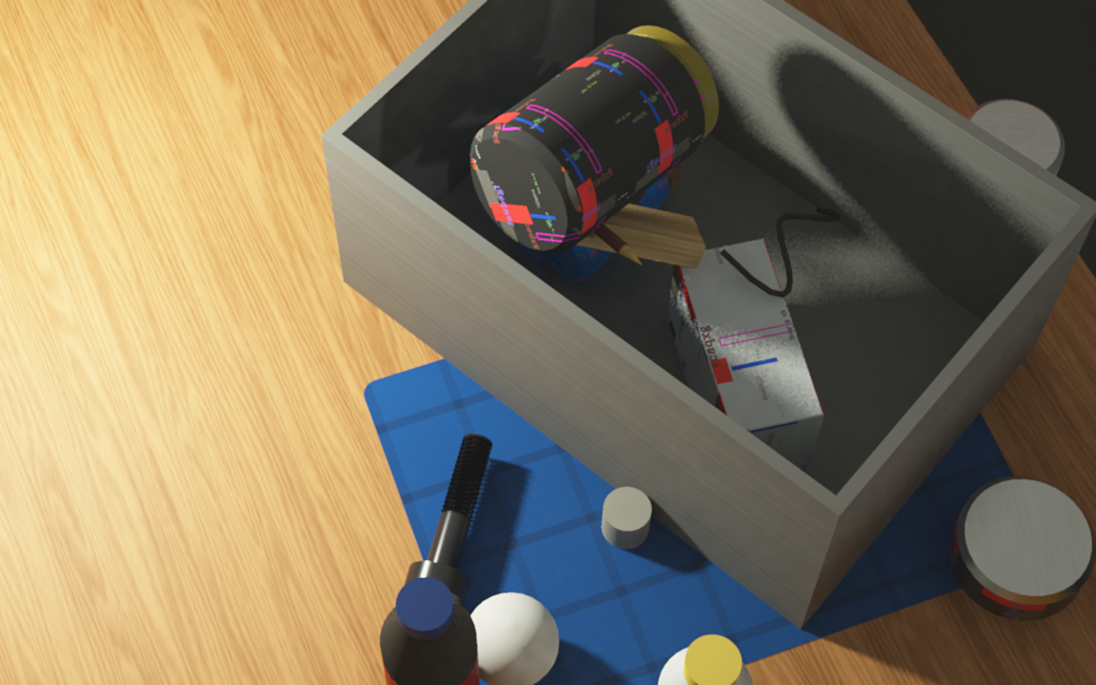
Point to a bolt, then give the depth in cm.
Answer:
(455, 518), 121.8 cm

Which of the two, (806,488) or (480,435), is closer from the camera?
(806,488)

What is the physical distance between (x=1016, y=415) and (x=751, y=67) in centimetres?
28.4

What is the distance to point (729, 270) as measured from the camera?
4.079 feet

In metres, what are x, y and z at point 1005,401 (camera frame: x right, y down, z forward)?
(0.297, 0.038, 1.295)

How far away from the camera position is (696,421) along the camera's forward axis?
110.7cm

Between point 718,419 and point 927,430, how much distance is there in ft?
0.439

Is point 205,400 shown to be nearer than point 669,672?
No

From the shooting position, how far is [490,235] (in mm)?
1347

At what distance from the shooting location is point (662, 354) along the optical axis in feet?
4.280

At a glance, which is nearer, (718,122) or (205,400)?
(205,400)

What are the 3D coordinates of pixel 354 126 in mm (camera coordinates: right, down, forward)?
(-116, -129, 1191)

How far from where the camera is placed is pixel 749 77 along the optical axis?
1.306 metres

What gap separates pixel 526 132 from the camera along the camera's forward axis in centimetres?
112.1

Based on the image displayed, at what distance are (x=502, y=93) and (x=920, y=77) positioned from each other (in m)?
0.308

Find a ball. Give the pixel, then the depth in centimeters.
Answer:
[515, 640], 115.3 centimeters

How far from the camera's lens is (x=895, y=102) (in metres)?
1.217

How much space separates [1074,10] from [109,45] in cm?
88.9

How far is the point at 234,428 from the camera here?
1.278 metres
